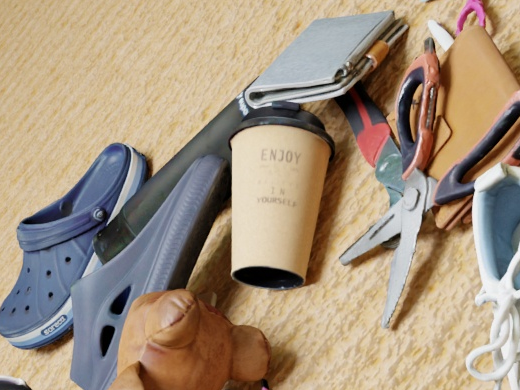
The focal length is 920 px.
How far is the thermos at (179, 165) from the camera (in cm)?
88.0
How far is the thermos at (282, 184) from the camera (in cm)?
76.8
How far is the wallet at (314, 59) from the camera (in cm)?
80.6
